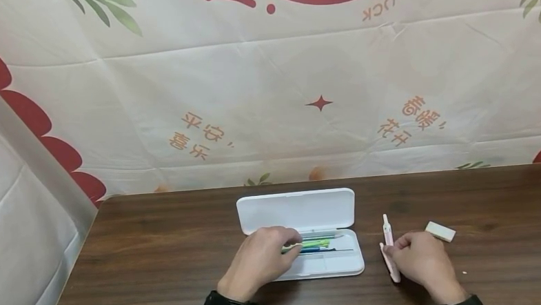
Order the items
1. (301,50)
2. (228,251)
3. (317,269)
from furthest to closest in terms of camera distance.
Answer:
(228,251)
(317,269)
(301,50)

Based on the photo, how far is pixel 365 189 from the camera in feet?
2.208

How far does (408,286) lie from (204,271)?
1.110 ft

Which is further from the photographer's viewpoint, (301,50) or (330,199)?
(330,199)

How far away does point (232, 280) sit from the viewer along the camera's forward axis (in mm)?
419

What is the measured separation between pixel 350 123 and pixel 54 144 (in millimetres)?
554

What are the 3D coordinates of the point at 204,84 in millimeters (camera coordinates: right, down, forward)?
(-101, -114, 512)

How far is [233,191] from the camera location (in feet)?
2.370

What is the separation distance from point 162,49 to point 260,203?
0.302 m

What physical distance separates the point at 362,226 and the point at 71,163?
23.09 inches

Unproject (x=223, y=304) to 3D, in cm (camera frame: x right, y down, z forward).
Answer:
(-5.9, 21.5, 39.9)

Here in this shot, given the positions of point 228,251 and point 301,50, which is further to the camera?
point 228,251

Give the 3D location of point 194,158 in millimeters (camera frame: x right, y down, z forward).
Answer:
(-147, 14, 631)

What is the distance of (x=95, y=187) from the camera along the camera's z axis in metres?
0.719

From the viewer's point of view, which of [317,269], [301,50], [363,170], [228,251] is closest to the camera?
[301,50]

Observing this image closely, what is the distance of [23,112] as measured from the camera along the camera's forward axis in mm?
555

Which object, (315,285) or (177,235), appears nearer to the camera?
(315,285)

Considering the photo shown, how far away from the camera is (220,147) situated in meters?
0.613

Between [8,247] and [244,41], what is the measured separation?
0.490 m

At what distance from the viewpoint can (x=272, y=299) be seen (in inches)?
20.04

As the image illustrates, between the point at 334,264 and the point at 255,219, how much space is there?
15.9cm

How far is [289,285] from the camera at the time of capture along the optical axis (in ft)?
1.720

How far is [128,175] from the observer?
68.1 centimetres
